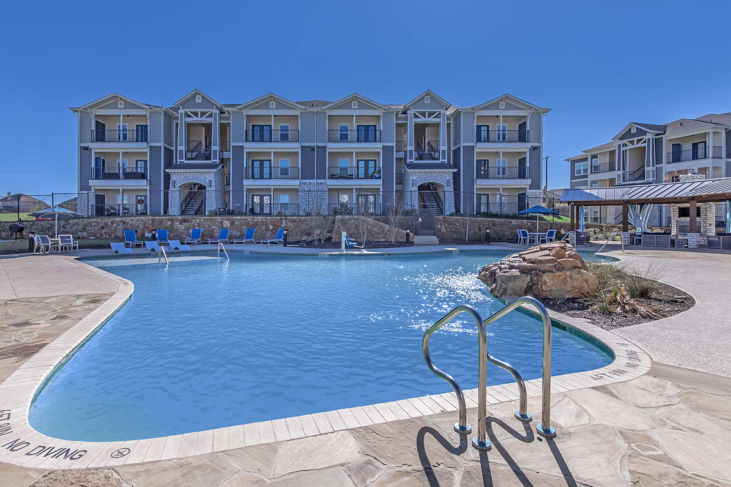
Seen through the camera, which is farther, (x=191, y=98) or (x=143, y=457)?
(x=191, y=98)

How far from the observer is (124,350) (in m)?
5.09

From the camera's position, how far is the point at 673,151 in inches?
1216

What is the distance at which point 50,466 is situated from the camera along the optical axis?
2240mm

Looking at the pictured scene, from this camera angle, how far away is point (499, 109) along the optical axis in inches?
1161

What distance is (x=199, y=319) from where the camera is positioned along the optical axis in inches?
258

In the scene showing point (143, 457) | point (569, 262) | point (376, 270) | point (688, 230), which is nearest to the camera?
point (143, 457)

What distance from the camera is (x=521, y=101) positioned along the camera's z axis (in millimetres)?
29250

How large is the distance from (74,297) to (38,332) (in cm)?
260

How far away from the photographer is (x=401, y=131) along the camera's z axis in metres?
31.8

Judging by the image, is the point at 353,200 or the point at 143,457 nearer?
the point at 143,457

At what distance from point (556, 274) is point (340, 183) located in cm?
2298

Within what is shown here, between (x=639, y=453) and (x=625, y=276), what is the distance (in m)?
6.50

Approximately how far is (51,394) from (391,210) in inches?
789

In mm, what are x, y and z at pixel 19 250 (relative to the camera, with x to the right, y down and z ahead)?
(-16926, 350, 18219)

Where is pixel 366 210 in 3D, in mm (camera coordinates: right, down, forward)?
(63, -1974, 22031)

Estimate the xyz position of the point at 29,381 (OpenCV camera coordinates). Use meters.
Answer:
(-3.13, 1.28, 3.46)

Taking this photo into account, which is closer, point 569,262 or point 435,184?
point 569,262

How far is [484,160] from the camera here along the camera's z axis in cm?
3055

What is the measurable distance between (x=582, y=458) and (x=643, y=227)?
24097 millimetres

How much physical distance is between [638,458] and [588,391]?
0.98 m

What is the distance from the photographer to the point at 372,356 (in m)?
4.94

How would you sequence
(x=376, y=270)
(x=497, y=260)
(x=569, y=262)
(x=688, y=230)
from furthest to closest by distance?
1. (x=688, y=230)
2. (x=497, y=260)
3. (x=376, y=270)
4. (x=569, y=262)
